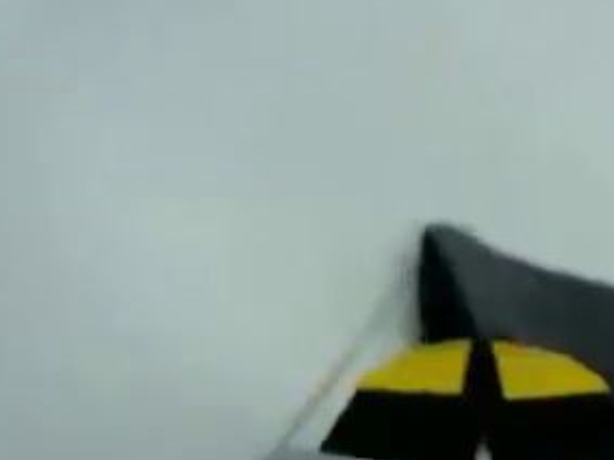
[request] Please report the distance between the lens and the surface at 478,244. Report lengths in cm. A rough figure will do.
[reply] 18 cm
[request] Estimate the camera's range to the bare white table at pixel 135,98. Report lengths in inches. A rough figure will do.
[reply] 8 in
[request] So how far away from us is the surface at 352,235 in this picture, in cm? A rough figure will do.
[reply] 18 cm
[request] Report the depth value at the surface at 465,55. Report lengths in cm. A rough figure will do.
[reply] 29 cm
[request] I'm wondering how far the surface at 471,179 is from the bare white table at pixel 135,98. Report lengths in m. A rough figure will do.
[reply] 0.17 m
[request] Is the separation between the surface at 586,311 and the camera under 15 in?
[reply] Yes
